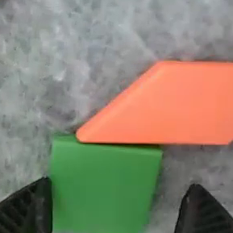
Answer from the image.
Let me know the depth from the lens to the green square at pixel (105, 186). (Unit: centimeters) 11.6 cm.
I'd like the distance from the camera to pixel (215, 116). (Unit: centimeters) 11.8 cm.
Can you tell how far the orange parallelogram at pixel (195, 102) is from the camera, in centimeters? 11.5 cm.
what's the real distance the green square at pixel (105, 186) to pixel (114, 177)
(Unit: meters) 0.004 m.
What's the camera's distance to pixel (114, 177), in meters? 0.117 m.
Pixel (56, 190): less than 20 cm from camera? Yes.
